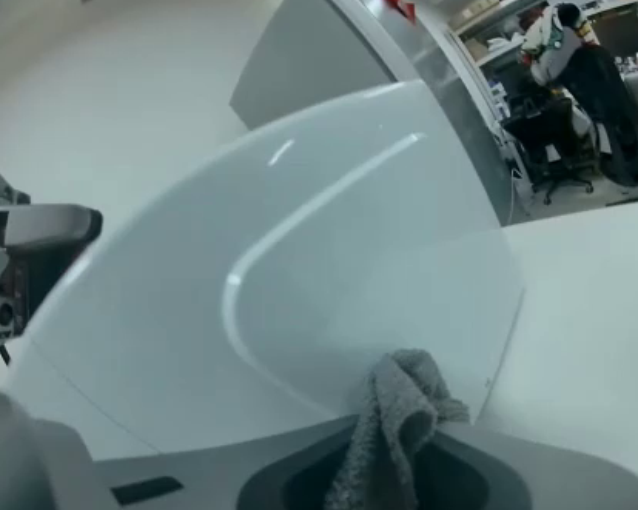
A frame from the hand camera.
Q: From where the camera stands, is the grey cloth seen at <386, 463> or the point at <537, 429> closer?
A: grey cloth seen at <386, 463>
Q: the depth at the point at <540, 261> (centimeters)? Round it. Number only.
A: 22
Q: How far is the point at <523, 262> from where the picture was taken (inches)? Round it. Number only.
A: 10
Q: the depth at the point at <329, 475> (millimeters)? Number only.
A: 61
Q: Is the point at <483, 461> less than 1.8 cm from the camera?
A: No
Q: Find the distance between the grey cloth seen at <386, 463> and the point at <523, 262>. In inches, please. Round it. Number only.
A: 13
